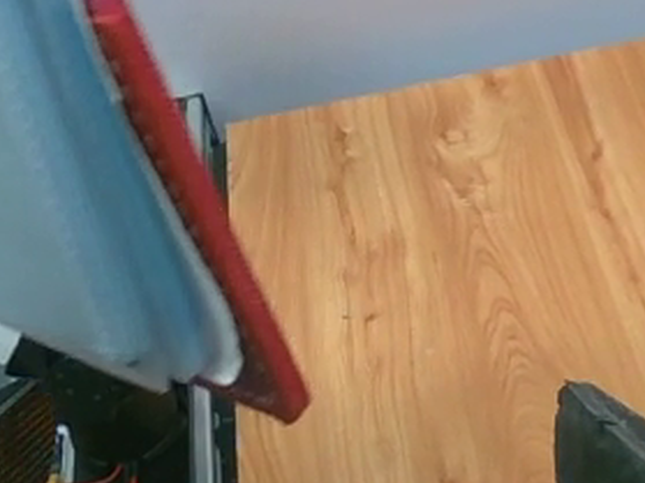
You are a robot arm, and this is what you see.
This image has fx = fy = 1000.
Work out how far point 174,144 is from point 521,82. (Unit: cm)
65.7cm
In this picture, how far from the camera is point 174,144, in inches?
4.4in
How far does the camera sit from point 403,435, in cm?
55.4cm
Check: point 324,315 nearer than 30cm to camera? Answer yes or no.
no
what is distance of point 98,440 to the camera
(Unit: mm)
528mm
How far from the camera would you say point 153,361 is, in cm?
12.0cm
